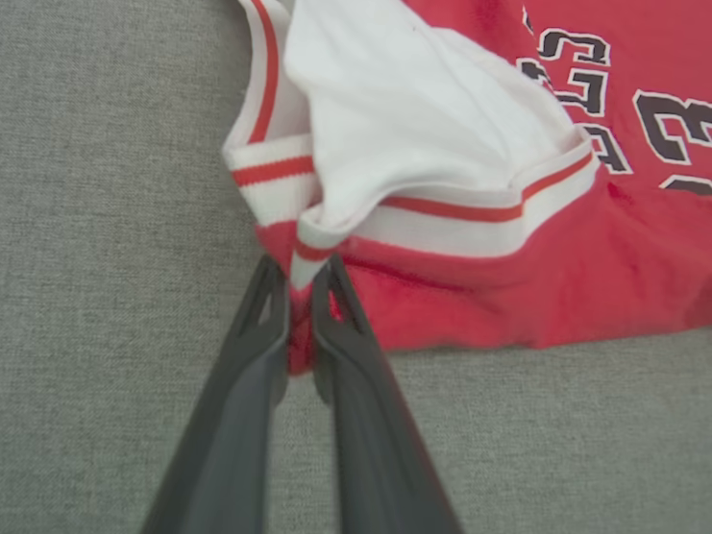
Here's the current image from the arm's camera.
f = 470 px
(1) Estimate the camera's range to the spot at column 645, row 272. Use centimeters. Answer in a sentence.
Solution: The depth is 20 cm.
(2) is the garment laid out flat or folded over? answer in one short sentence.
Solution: it's partly folded over, with some of its white inside showing.
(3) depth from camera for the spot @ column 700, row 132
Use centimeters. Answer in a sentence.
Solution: It's about 26 cm away.
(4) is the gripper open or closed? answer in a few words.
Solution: closed on some fabric
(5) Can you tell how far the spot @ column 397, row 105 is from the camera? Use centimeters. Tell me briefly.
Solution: Close to 11 cm.
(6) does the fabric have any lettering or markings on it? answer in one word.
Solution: yes
